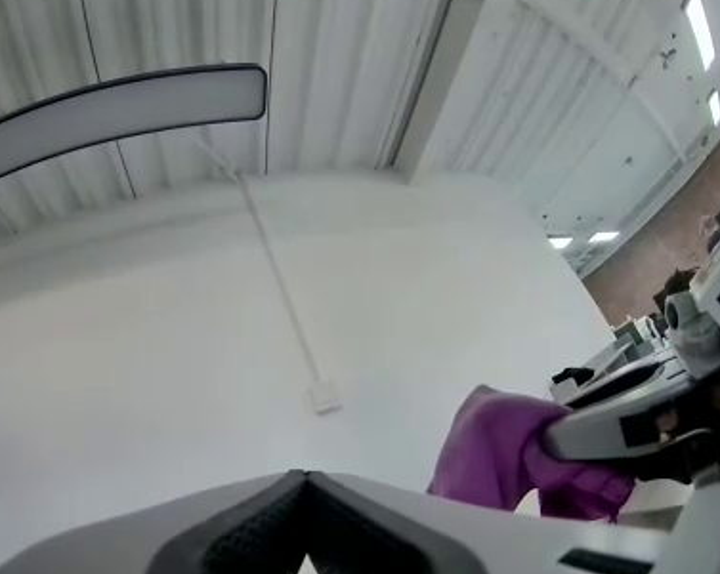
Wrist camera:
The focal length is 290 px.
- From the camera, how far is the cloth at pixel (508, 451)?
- 16.4 cm.
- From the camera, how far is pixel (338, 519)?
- 7.5 cm.
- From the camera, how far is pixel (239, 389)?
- 78.3 cm.
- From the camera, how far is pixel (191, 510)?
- 5.9 cm.
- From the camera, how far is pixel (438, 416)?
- 93.1 cm.
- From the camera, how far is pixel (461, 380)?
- 105.2 cm.
